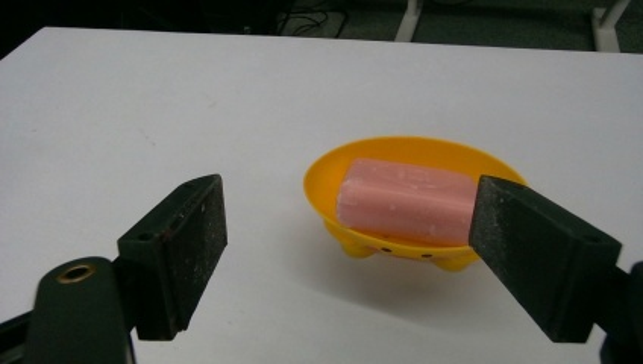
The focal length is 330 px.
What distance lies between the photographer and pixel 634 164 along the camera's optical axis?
23.9 cm

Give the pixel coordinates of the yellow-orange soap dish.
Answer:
[334,178]

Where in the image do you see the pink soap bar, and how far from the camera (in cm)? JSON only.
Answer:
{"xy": [407, 199], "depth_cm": 16.6}

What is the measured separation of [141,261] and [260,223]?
191mm

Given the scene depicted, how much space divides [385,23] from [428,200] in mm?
1544

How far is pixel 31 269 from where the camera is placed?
263 mm

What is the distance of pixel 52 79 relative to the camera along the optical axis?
415mm

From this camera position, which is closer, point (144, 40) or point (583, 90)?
point (583, 90)

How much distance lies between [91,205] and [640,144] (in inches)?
17.71

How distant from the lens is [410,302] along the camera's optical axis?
8.14 inches

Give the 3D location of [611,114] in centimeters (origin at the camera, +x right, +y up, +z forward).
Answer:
(23.7, 5.5, 26.7)

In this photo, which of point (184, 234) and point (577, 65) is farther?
point (577, 65)

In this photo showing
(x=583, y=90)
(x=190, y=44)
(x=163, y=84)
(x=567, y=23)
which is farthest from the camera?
(x=567, y=23)

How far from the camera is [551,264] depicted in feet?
0.23

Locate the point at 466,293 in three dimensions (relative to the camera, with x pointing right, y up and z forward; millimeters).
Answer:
(91, -70, 205)

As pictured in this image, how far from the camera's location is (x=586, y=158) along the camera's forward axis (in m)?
0.25

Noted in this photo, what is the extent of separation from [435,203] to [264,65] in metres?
0.28

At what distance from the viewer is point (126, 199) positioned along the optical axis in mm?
288

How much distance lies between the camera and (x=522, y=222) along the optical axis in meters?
0.08

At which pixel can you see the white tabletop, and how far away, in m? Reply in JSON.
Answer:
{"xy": [152, 114], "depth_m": 0.348}
